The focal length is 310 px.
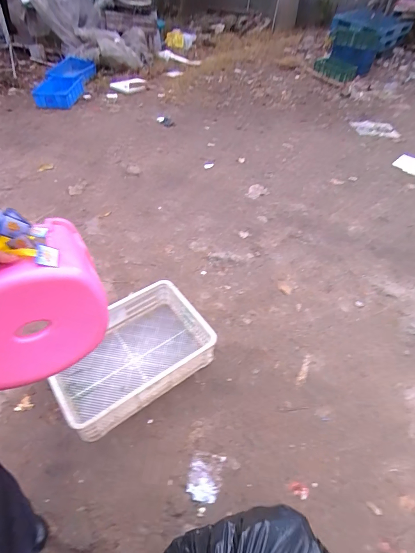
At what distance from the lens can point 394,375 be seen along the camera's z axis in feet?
4.381

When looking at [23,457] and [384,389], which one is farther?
[384,389]

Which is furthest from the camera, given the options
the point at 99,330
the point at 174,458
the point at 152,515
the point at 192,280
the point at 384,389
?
the point at 192,280

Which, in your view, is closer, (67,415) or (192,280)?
(67,415)

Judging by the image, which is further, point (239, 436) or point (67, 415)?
point (239, 436)

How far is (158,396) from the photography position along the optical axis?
1.233 metres

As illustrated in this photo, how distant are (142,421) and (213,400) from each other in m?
0.284

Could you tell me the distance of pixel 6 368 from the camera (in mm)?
584

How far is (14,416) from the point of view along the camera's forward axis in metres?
1.137

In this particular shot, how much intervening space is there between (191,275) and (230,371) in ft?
1.830

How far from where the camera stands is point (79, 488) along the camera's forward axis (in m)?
1.024

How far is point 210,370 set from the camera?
4.328ft

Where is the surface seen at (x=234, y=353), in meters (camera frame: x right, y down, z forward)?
(0.122, 0.340, 1.376)

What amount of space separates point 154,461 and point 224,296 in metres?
0.784

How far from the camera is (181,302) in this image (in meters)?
1.362

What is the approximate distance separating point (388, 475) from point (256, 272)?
1026 millimetres

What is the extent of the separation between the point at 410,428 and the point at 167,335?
1040 millimetres

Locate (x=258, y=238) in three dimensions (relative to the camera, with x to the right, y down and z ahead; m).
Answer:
(0.311, -0.233, 1.881)

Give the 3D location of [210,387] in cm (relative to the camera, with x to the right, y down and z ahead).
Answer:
(1.2, 45.7, 127.5)

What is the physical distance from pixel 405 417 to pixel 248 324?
2.350 ft

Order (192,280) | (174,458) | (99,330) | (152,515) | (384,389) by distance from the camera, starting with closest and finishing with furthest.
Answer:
(99,330) → (152,515) → (174,458) → (384,389) → (192,280)

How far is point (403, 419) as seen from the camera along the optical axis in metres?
1.221

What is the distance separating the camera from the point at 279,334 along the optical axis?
1457 millimetres
